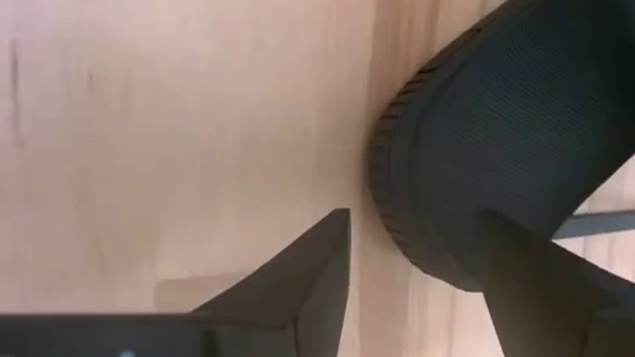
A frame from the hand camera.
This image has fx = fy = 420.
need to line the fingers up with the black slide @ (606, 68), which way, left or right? right
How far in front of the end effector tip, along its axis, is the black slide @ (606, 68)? around 9.9 cm
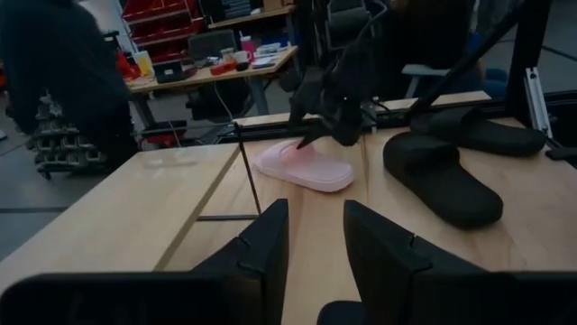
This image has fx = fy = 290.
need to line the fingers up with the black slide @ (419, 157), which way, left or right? right
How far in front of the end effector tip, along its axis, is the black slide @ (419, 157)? around 37.4 cm
